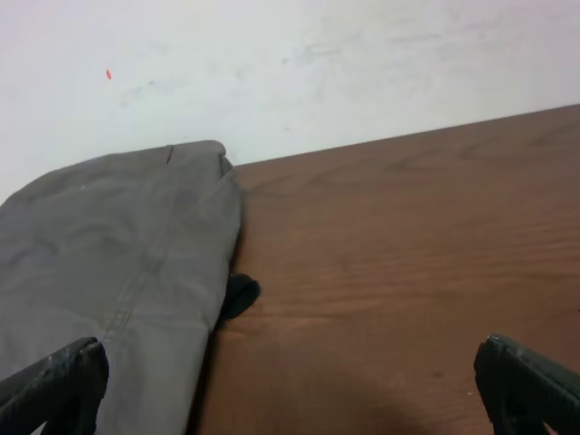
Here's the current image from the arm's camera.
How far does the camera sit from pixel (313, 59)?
Its depth is about 549 mm.
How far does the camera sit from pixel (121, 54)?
Its depth is about 526 mm.
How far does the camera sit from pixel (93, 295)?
Its depth is about 312 mm.
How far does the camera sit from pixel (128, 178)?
Its depth is about 482 mm.
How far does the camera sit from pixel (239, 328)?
Its depth is about 329 mm.
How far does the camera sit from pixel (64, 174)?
Its depth is about 503 mm.
